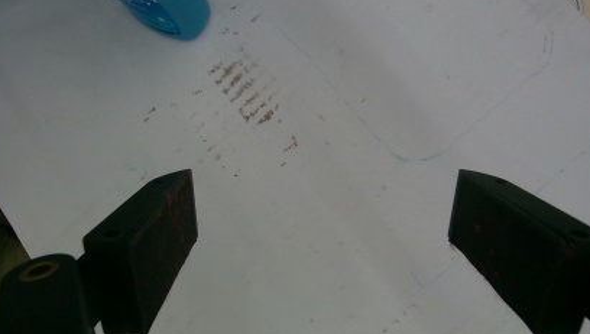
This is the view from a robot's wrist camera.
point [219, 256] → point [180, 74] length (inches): 6.9
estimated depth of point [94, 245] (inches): 2.5
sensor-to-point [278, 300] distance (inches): 10.3
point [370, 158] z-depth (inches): 11.0
